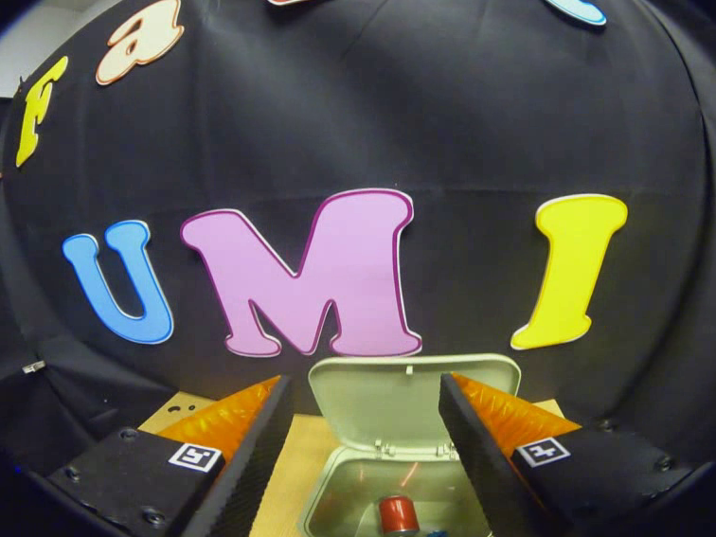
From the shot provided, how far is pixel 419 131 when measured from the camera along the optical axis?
1.106 ft

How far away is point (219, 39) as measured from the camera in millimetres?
300

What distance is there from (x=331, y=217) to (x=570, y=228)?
1.093 ft

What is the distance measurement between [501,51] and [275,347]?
63.3cm

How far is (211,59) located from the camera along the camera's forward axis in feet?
1.031

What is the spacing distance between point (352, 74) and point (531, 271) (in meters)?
0.393

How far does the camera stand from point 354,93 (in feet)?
1.077

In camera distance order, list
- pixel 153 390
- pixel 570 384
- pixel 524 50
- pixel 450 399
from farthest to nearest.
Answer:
pixel 153 390 > pixel 570 384 > pixel 524 50 > pixel 450 399

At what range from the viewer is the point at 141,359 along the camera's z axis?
625mm

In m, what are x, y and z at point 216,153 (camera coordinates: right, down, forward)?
(-0.204, -0.182, 0.374)

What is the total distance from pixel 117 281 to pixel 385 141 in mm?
578

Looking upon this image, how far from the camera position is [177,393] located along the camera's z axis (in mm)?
800

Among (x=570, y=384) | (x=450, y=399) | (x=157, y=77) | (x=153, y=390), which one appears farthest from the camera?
(x=153, y=390)

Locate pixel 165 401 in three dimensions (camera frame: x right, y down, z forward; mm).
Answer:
(-631, 505, 763)

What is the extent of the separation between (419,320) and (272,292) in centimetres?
22.5

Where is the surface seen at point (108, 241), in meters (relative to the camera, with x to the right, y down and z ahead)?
(-0.480, -0.050, 0.437)

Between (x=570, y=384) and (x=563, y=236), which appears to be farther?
(x=570, y=384)

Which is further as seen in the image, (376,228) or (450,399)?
(376,228)

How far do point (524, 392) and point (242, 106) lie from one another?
788mm

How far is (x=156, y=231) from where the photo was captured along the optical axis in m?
0.428

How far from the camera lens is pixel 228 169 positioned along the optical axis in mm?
381

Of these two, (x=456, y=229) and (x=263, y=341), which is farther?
(x=263, y=341)

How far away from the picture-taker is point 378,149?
35.2cm
